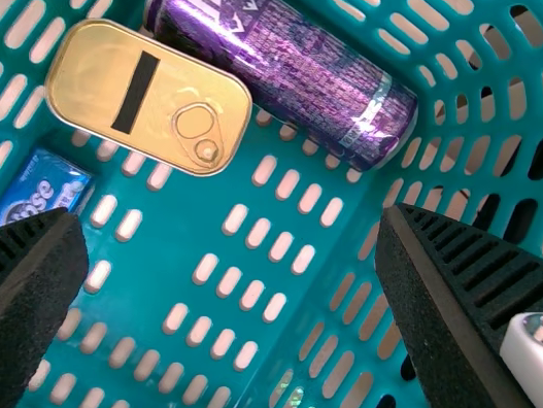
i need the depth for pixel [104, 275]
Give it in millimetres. 251 mm
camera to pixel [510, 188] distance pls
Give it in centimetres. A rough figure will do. 17 cm
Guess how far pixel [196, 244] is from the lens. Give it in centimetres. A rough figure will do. 26 cm
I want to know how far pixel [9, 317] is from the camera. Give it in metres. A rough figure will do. 0.08 m
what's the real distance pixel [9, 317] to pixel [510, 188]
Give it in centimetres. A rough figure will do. 18 cm
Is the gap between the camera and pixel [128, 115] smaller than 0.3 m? yep
